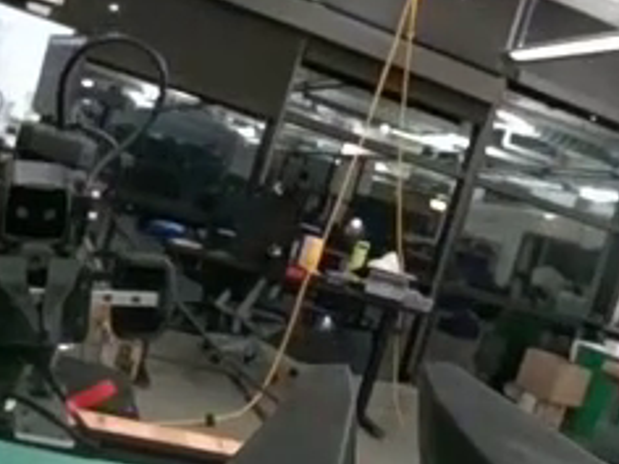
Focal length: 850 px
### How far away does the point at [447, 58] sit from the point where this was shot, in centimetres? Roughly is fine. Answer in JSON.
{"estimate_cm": 506}

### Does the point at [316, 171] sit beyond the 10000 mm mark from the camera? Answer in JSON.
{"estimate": false}

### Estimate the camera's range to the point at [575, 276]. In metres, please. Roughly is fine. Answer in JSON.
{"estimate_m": 5.28}

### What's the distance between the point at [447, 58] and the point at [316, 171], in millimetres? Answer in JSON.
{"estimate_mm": 1034}

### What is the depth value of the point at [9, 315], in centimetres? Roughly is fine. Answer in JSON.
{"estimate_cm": 69}

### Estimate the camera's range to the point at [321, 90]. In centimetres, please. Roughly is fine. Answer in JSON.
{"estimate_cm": 492}

